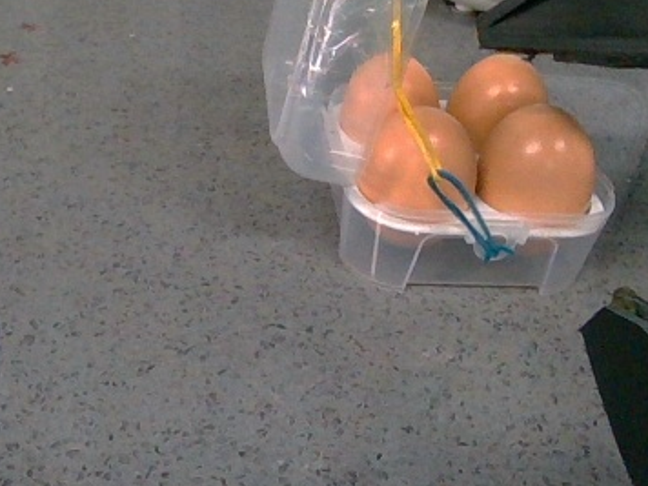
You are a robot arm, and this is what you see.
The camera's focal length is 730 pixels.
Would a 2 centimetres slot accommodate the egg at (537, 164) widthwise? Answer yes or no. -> No.
